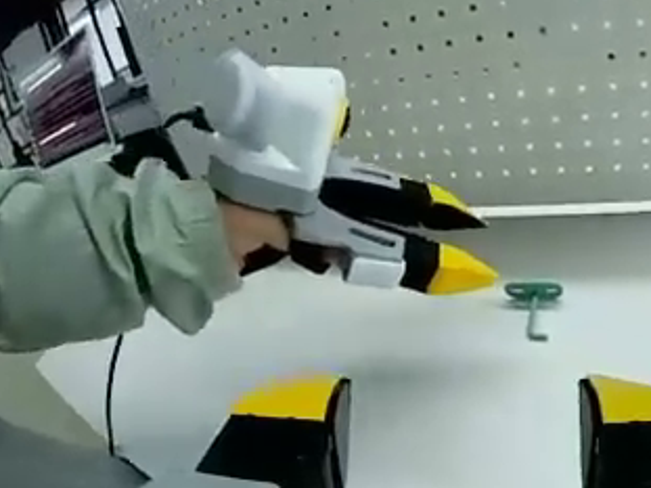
how far away is the hook at pixel x=532, y=300 from the camera in this shot
(Unit: metres) Just the number. -> 0.306
Which has more distance from the camera: the surface at x=626, y=156 or the surface at x=166, y=302? -> surface at x=626, y=156
Compared to the surface at x=197, y=61, how much farther from the lens is the surface at x=84, y=124 (metres)? Just the number. -> 0.294
Camera distance of the surface at x=528, y=346 (metres)? Just the number. -> 0.285
Estimate the real-world distance between the surface at x=626, y=156 and the hook at pixel x=532, y=300. (Unit: metres) Just the number. -> 0.150
For my depth test, please say which of the surface at x=294, y=428 and the surface at x=120, y=348 is the farther object. -> surface at x=120, y=348
How far is the surface at x=197, y=61 from the surface at x=294, y=428 (metres)? Just the number. -> 0.475
